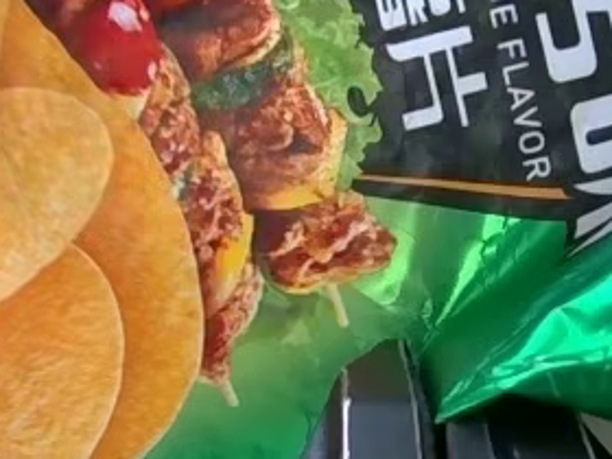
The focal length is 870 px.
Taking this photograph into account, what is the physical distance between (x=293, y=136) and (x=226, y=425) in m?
0.034

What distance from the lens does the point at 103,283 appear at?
0.332ft

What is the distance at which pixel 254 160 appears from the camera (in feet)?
0.332

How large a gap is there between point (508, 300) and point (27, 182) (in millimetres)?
56

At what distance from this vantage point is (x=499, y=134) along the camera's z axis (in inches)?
3.74

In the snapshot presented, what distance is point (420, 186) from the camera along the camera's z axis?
9.7 centimetres

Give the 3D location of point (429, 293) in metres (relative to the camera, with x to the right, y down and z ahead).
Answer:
(0.014, 0.007, 0.096)

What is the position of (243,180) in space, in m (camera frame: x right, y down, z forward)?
(-0.007, -0.006, 0.101)

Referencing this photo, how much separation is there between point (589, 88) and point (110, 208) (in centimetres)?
5.5

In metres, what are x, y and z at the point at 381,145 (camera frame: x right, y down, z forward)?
(0.009, -0.009, 0.099)

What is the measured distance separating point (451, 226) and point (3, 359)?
5.3cm

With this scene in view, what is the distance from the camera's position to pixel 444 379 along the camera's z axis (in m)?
0.086

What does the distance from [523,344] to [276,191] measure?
0.036 metres

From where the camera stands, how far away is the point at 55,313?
0.330 feet

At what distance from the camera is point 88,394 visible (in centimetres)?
10.0

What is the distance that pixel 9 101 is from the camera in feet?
0.336

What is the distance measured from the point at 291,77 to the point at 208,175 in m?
0.015

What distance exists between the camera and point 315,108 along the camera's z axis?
10.0cm
